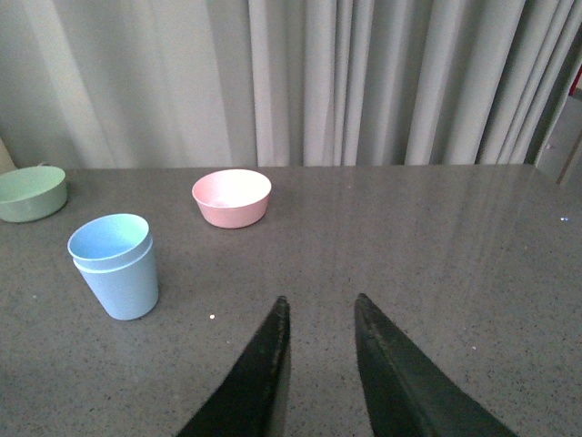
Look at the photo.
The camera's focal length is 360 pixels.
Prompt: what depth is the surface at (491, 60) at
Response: 59.8 centimeters

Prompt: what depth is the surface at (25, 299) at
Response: 42.5 centimeters

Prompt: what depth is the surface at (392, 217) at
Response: 57.1 centimeters

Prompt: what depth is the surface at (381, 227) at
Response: 54.6 centimeters

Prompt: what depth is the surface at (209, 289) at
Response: 43.6 centimeters

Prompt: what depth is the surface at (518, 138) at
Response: 69.5 centimeters

